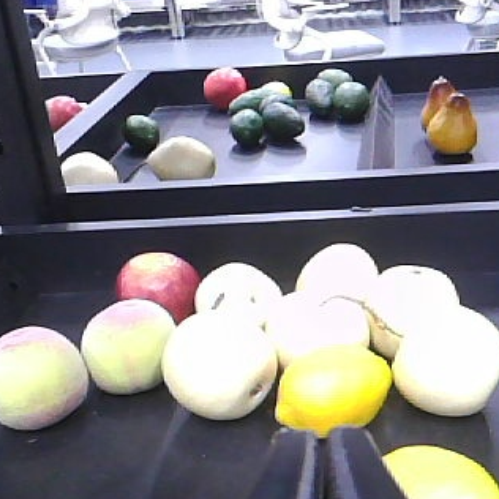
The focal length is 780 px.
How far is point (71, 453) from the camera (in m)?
0.578
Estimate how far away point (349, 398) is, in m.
0.546
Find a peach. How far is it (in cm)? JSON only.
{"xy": [127, 345], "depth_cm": 61.8}
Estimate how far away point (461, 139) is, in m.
1.137
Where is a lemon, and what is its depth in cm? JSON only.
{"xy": [332, 387], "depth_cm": 54.4}
